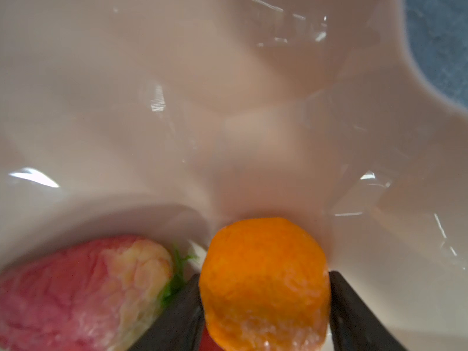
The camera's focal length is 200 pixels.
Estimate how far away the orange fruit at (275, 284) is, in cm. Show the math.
Physical size ≈ 5.1 cm
Edges: (199, 284), (329, 284)
Size in pixels = 329 - 199 = 130 px
Distance from the camera = focal length * physical size / size in pixels = 200 * 5.1 / 130 = 7.8 cm
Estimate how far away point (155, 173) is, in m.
0.077
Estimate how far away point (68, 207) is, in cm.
7.6
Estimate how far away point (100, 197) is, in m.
0.077
